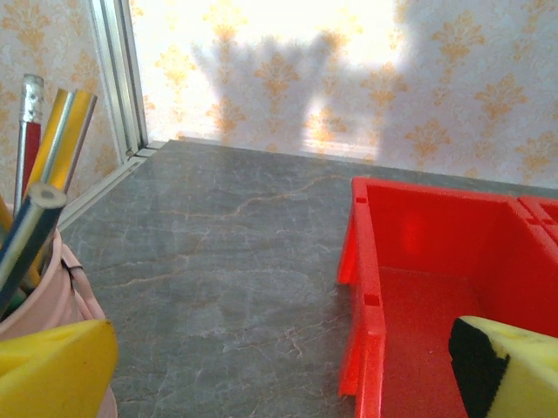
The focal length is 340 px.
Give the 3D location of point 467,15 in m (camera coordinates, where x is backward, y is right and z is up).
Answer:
(-0.383, 0.217, 0.220)

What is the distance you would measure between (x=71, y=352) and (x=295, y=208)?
298mm

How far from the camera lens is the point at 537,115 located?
1.394 feet

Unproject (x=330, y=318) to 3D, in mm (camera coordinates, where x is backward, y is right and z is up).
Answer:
(-246, 40, -78)

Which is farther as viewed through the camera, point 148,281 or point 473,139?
point 473,139

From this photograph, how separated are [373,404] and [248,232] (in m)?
0.205

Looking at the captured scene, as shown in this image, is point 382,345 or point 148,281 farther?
point 148,281

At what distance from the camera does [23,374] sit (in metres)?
0.065

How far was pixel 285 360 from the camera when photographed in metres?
0.217

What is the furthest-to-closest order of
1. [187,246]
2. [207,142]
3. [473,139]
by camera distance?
[207,142] > [473,139] > [187,246]

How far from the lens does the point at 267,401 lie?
0.637ft

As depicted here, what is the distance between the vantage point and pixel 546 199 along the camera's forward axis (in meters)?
0.246

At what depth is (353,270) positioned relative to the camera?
0.265 metres

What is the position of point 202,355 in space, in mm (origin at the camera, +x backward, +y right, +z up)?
(-216, -46, -92)

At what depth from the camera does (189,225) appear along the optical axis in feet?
1.089

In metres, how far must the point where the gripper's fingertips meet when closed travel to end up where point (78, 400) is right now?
0.051

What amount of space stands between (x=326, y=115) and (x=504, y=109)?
22.2cm

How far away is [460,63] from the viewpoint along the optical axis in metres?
0.409

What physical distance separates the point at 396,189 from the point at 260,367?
15.4 cm

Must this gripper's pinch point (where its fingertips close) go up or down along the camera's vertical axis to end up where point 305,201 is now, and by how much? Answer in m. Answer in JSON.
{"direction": "up", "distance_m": 0.044}

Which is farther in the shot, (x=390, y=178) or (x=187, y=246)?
(x=390, y=178)

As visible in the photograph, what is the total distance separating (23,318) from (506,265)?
27.3 centimetres

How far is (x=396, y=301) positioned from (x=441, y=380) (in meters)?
0.063

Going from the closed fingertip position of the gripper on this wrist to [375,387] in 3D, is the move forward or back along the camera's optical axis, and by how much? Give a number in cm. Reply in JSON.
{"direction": "forward", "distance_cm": 4.7}

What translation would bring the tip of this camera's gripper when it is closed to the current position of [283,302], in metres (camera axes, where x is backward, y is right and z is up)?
(-0.162, 0.006, -0.035)

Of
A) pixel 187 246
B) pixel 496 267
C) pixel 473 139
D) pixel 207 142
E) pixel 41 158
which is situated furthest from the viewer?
pixel 207 142

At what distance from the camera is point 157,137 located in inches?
21.08
